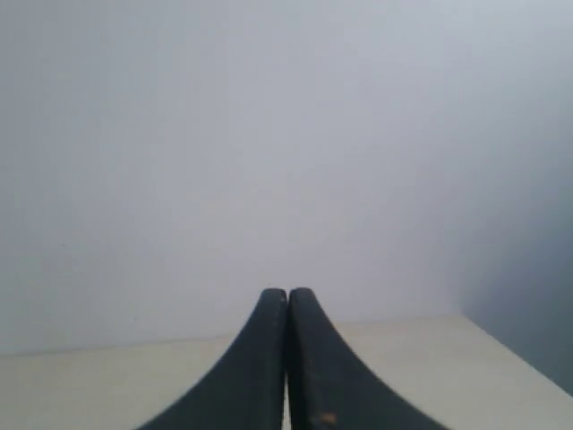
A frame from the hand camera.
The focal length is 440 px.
**Question:** What's the distance between point (x=194, y=86) and point (x=414, y=60) in inches?
**Answer:** 12.1 inches

**Question:** Camera distance of point (x=448, y=58) in inches?
**Answer:** Depth: 24.9 inches.

**Question:** Please report the distance between the lens and point (x=414, y=60). Measure in inches.
**Answer:** That's 24.7 inches.

**Question:** Which of point (x=241, y=385) and point (x=140, y=212) is at the front, depth-wise?
**Answer:** Point (x=241, y=385) is closer to the camera.

**Question:** Farther one, point (x=433, y=182) or point (x=234, y=55)?
**Answer:** Probably point (x=433, y=182).

**Question:** how far point (x=448, y=58) from point (x=140, y=212)
Measure in inches.
**Answer:** approx 19.5 inches

**Question:** What is the distance between the camera and point (x=194, y=86) in inches?
**Answer:** Maybe 23.5 inches.

**Question:** Distance, point (x=241, y=385) to point (x=234, y=55) in inches?
**Answer:** Best guess: 22.2 inches.

